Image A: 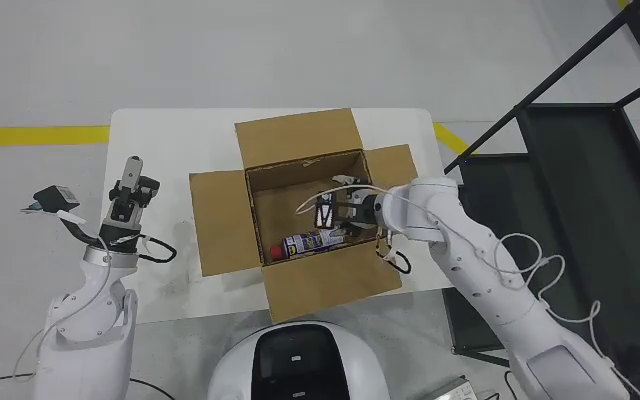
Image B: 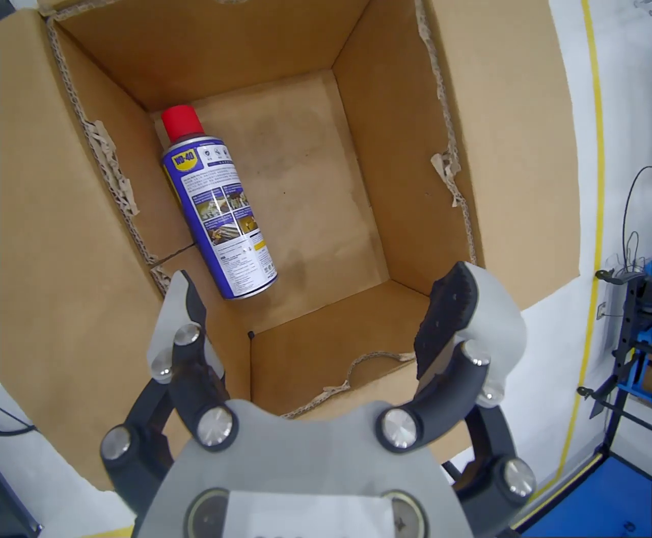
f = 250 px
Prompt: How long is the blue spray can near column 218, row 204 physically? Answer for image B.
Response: Around 19.3 centimetres, longest side.

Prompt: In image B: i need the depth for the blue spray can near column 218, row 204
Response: Around 22.7 centimetres.

